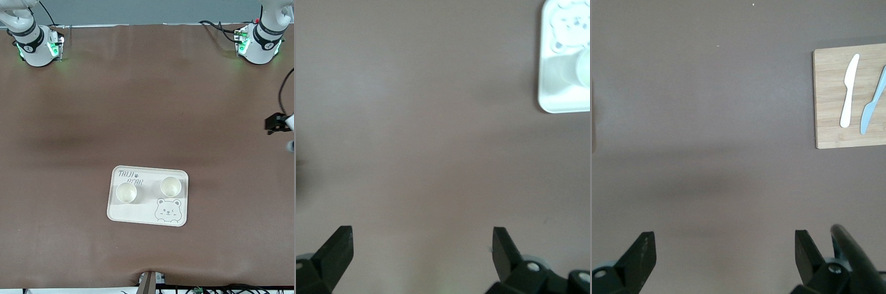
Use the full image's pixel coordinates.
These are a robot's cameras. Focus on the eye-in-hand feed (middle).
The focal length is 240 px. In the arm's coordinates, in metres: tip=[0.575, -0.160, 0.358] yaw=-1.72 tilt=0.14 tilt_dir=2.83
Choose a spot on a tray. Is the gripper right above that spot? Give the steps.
Tray: at (555, 98)
Going straight down, the gripper lands at: (436, 140)
Error right in the picture ≈ 0.247 m
Error up in the picture ≈ 0.085 m
Picture right, in the arm's axes = (cos(yaw), sin(yaw)) = (cos(-1.72), sin(-1.72)) = (-0.149, -0.989)
Picture up, in the arm's axes = (-sin(yaw), cos(yaw)) = (0.989, -0.149)
Move = error right × picture right + error up × picture up = 0.247 × (-0.149, -0.989) + 0.085 × (0.989, -0.149) = (0.047, -0.257) m
New position = tip + move = (0.575, -0.160) + (0.047, -0.257) = (0.622, -0.417) m
Length of the move = √(0.047² + (-0.257)²) = 0.261 m
Lined up (within 0.02 m)? 0.261 ≥ 0.02, so no
